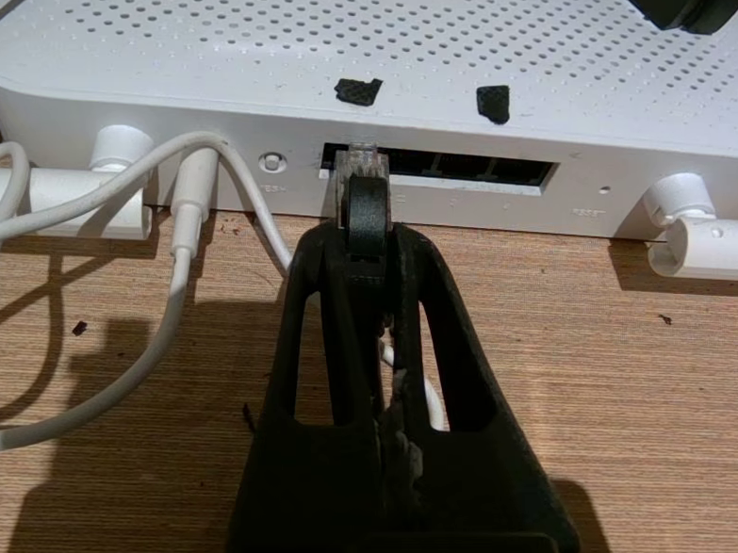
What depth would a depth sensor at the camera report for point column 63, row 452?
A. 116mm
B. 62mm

A

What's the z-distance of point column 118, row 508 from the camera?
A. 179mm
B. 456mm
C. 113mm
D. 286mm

C

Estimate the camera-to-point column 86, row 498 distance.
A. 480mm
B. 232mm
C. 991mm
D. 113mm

D

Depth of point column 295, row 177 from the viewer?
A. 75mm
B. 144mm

B

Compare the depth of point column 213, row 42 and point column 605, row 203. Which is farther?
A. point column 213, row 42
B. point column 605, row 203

B

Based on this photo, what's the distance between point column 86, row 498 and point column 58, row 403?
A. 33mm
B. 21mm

B

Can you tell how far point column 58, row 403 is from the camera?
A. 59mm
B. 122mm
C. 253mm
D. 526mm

B

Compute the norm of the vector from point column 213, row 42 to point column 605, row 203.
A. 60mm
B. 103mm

B

